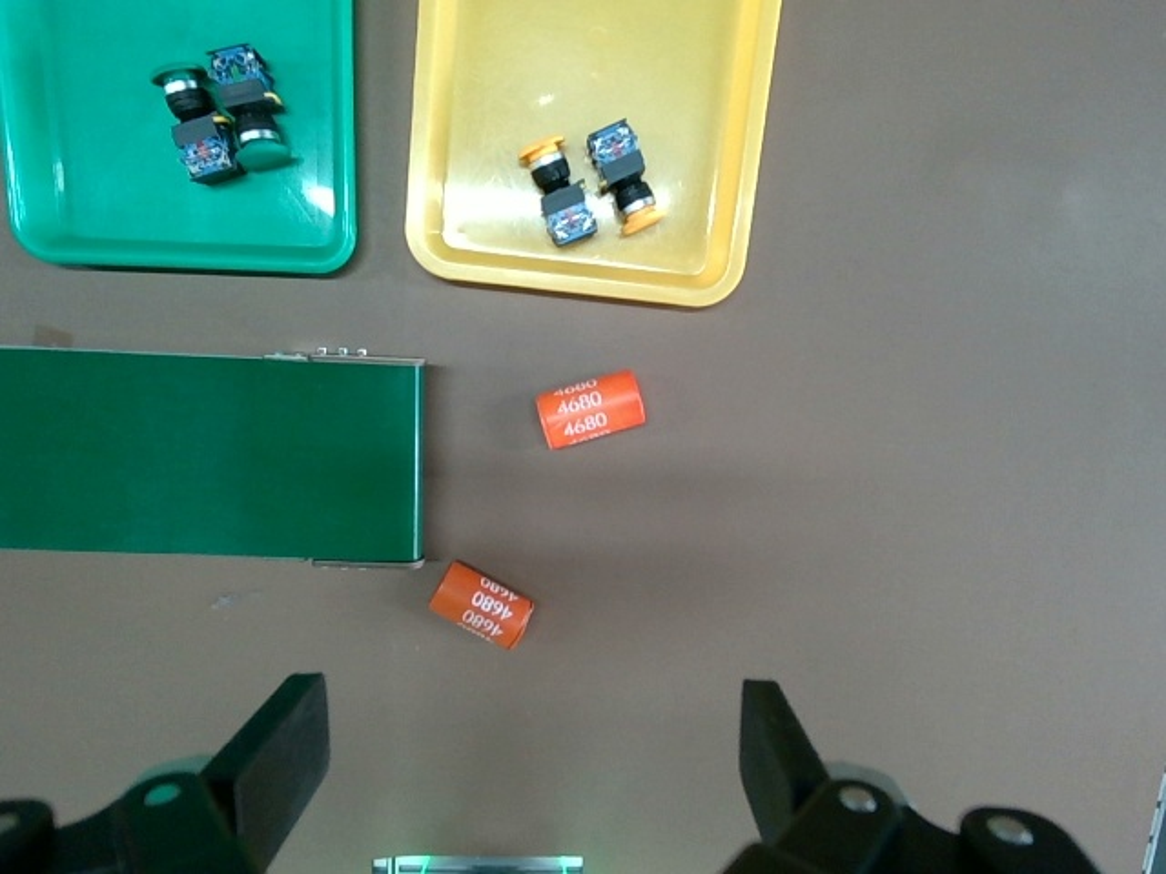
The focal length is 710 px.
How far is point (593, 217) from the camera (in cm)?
54.2
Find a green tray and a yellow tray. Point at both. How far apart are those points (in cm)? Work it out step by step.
Green tray: pixel (112, 203), depth ≈ 54.7 cm
Yellow tray: pixel (693, 111), depth ≈ 55.7 cm
Offset across the image ≈ 46.2 cm
Depth offset = 55.7 - 54.7 = 1.0 cm
Straight-line distance = √(offset across the image² + depth offset²) = √(46.2² + 1.0²) = 46.2 cm
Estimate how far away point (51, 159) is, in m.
0.54
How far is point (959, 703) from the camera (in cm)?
66.7
